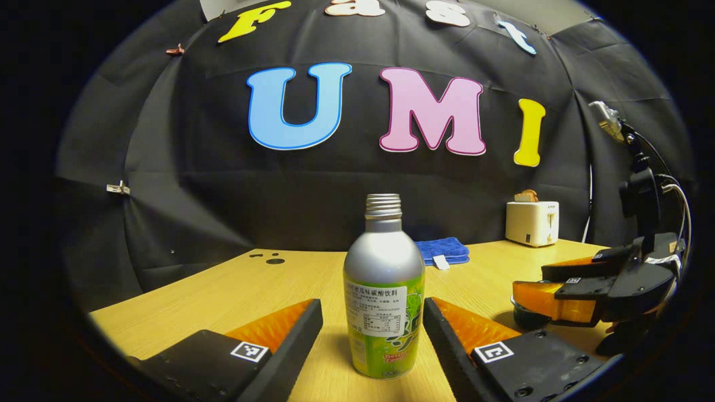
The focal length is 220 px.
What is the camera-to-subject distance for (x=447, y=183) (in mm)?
626

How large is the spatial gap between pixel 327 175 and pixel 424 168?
28.8 centimetres

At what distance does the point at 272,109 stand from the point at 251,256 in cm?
52.2

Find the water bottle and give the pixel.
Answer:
[384, 296]

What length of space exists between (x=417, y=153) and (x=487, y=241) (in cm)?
45.0

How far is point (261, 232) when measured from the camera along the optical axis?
25.58 inches

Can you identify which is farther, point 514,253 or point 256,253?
point 256,253

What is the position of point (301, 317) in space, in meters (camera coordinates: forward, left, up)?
(0.115, 0.037, -0.083)

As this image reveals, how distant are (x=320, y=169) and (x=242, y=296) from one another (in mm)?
431

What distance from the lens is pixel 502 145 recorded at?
60.6 cm

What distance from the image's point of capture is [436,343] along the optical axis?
3.75 inches

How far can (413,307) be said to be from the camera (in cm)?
13.4

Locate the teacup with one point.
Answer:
[524,316]

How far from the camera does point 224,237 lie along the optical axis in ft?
2.105

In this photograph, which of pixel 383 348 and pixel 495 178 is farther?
pixel 495 178

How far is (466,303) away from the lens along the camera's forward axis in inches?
10.48

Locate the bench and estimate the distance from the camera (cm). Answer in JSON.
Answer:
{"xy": [226, 293], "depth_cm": 33.3}

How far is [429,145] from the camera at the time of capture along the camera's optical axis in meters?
0.591

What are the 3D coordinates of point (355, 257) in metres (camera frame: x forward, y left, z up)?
(0.147, 0.002, -0.045)
